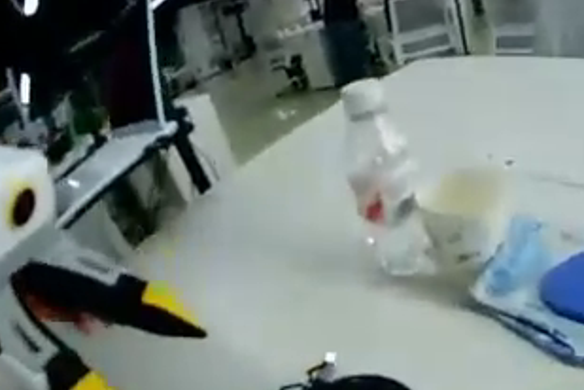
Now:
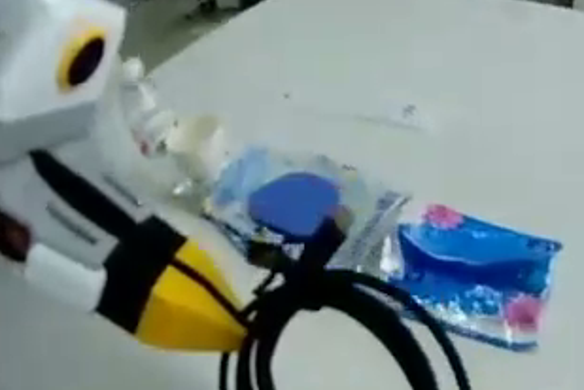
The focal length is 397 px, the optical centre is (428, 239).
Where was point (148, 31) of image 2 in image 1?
[235, 111]
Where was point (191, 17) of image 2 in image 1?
[282, 97]
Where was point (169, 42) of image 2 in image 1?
[258, 125]
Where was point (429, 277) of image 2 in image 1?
out of view
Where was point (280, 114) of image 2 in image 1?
[513, 183]
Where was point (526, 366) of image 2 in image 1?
out of view
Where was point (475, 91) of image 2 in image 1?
out of view
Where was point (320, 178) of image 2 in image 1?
out of view
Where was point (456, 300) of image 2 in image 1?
out of view
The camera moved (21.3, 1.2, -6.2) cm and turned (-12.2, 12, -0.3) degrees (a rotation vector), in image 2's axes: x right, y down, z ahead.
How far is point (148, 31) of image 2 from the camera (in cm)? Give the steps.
Match in image 1: (235, 111)
Lens distortion: too large to triangulate
Depth ≈ 352.8 cm
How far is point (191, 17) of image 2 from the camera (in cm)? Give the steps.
Match in image 1: (282, 97)
Lens distortion: too large to triangulate
Depth ≈ 354.3 cm
